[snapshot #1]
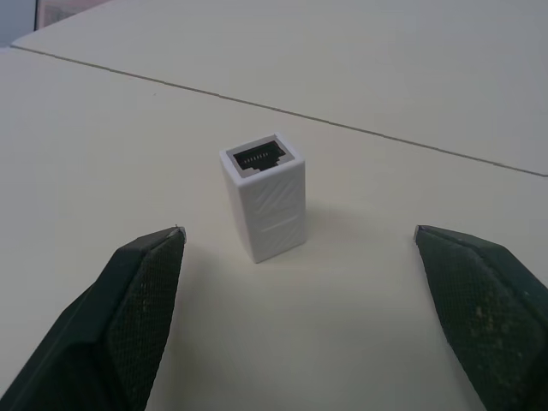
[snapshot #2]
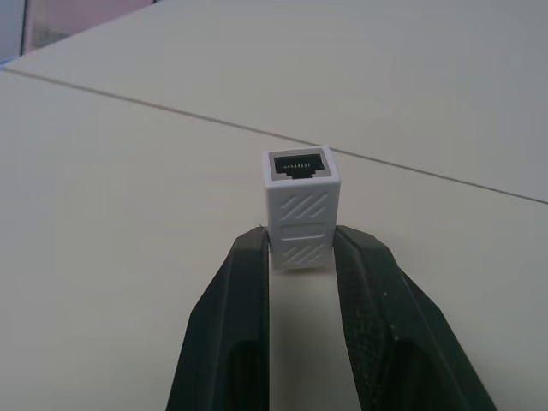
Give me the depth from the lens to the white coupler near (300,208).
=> 3.6 in.
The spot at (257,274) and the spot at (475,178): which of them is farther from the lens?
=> The spot at (475,178).
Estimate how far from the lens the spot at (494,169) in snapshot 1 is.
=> 5.1 in.
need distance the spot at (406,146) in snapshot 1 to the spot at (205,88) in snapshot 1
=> 4.4 in.
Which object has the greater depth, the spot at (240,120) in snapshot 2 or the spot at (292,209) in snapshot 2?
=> The spot at (240,120) in snapshot 2.
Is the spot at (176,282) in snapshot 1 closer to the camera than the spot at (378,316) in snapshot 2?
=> No.
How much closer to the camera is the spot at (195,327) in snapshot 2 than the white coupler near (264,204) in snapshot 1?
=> 1.1 in.
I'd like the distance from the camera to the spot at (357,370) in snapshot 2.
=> 2.9 in.
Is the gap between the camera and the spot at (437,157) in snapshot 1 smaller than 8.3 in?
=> Yes.
